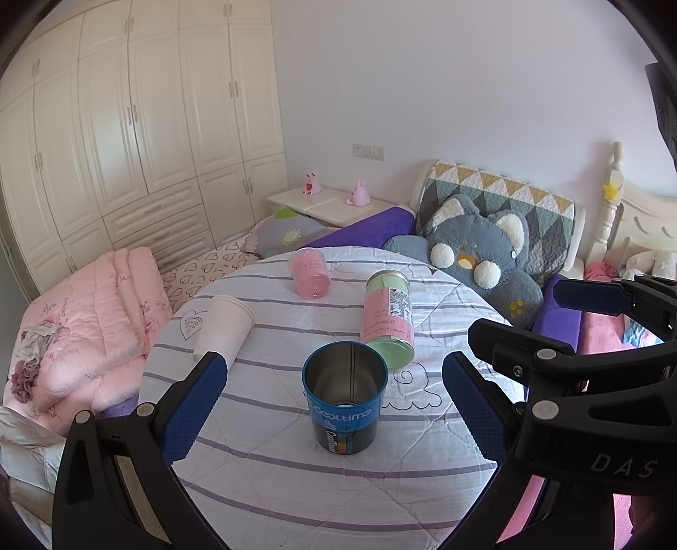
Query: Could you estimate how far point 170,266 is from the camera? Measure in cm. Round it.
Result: Maybe 174 cm.
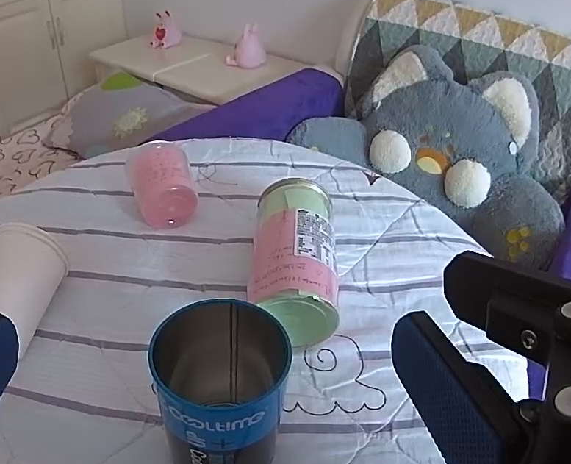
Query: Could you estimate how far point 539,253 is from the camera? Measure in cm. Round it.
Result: Maybe 70 cm.
